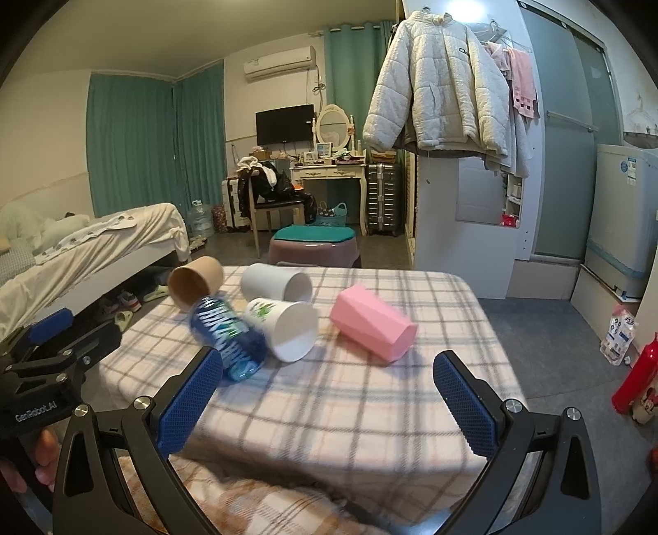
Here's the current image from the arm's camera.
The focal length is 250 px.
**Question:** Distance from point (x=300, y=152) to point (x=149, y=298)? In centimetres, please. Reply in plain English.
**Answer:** 218.7 centimeters or so.

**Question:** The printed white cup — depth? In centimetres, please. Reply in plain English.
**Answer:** Around 27.8 centimeters.

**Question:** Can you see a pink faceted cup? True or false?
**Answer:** True

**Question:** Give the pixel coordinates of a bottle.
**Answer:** (x=228, y=333)

